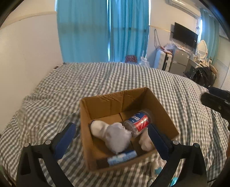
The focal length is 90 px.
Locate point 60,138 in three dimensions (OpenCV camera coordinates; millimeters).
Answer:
(-50, 39, 70)

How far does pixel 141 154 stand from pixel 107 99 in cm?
18.9

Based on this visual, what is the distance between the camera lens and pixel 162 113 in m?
0.204

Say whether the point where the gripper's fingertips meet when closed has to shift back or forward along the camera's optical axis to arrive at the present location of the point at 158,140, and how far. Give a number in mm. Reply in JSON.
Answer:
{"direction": "back", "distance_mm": 55}

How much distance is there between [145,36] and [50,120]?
84.43 inches

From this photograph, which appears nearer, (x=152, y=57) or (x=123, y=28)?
(x=123, y=28)

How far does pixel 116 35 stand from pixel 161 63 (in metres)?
1.166

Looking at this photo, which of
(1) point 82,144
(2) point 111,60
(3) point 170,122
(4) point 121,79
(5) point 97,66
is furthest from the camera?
(2) point 111,60

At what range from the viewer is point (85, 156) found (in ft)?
0.404

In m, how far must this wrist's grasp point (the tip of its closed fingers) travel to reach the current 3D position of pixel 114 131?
0.092

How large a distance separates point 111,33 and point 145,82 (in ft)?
6.014

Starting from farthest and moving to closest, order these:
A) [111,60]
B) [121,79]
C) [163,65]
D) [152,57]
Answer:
[111,60], [152,57], [163,65], [121,79]

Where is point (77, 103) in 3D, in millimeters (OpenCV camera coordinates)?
(-129, 21, 324)

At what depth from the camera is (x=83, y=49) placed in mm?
935

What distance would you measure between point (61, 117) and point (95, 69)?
345 millimetres

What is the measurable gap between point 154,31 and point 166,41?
1.112 ft

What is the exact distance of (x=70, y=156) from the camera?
18.8 cm

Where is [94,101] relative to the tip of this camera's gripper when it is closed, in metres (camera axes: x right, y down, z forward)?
(-0.046, -0.025, 0.106)

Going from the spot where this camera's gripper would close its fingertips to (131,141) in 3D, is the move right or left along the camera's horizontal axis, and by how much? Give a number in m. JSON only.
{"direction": "right", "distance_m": 0.059}

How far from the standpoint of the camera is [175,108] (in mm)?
311

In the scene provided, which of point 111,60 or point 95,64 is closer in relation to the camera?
point 95,64

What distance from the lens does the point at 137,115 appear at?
242 mm

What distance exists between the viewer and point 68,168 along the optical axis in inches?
6.05

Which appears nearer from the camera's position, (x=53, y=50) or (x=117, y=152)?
(x=117, y=152)

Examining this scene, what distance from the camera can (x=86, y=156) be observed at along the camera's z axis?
12.6cm

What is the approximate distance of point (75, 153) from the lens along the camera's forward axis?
0.658 feet

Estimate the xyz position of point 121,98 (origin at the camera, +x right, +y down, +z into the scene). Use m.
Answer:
(0.029, 0.001, 0.263)
